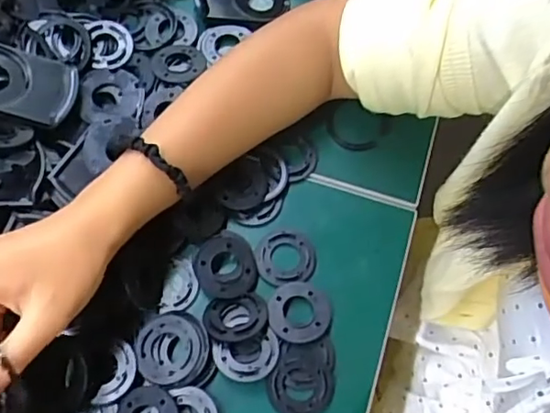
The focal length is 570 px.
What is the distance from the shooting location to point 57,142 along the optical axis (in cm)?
43.3

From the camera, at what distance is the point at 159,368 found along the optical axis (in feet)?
1.252

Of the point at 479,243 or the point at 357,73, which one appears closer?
the point at 479,243

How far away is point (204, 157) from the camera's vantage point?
0.401 metres

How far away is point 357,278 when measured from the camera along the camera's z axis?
0.423m

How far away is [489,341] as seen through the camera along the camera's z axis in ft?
1.543

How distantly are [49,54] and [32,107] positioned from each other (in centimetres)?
6.3

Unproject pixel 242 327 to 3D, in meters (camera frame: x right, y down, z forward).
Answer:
(-0.022, 0.082, 0.389)

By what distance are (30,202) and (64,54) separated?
0.145 m

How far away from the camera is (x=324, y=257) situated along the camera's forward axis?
16.84 inches

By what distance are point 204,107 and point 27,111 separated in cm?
13.7

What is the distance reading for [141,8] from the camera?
0.500 metres

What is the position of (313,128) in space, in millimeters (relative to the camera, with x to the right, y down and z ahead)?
(32, -63, 464)

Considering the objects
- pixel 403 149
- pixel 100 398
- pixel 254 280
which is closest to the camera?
pixel 100 398

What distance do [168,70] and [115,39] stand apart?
0.055 meters

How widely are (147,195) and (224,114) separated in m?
0.081

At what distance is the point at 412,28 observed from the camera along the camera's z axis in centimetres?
37.2

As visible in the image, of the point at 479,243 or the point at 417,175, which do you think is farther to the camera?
the point at 417,175

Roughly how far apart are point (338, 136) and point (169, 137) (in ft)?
0.479

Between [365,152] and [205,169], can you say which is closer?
[205,169]

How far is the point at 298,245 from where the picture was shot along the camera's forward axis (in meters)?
0.429

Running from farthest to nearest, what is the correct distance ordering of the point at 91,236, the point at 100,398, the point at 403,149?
the point at 403,149 → the point at 100,398 → the point at 91,236

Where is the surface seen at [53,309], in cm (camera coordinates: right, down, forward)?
(-12.2, 5.7, 31.6)
